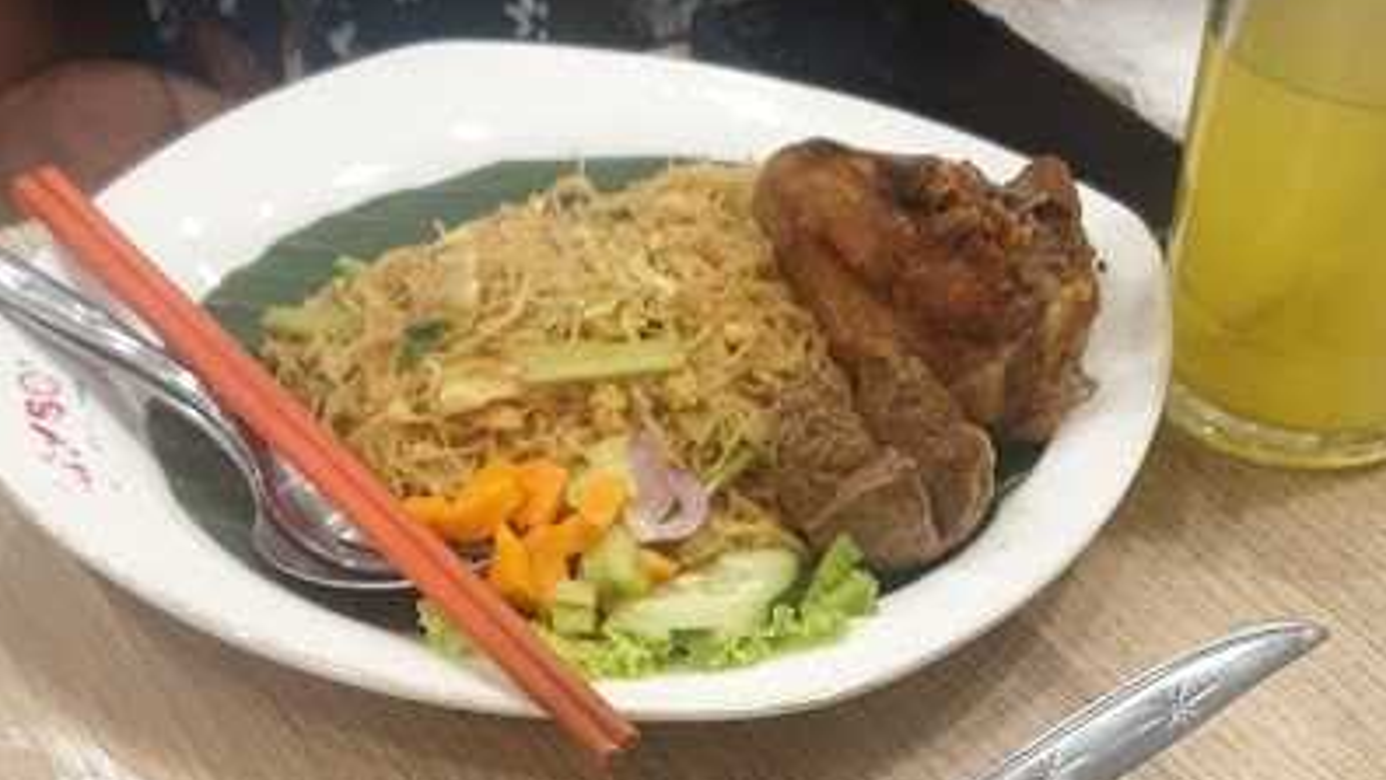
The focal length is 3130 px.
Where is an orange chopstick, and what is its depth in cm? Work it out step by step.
Pixel: (323, 459)
Endpoints: (22, 180), (624, 746)
Apparent size = √((624 - 22)² + (746 - 180)²) = 826 px
Real size ≈ 19.2 cm
Depth = focal length · real size / apparent size = 3130 · 19.2 / 826 = 72.8 cm
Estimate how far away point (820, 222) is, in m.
0.790
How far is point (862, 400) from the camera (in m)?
0.759
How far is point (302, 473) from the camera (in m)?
0.723
